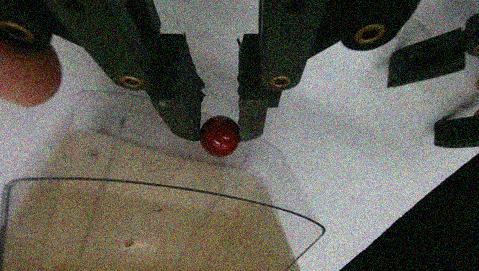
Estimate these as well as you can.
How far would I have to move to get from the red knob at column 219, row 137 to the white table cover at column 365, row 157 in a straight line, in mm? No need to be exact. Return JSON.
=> {"answer_mm": 173}
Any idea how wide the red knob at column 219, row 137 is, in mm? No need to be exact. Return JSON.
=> {"answer_mm": 16}
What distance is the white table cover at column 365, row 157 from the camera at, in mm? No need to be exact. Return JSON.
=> {"answer_mm": 220}
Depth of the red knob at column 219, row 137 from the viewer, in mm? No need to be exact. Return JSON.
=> {"answer_mm": 97}
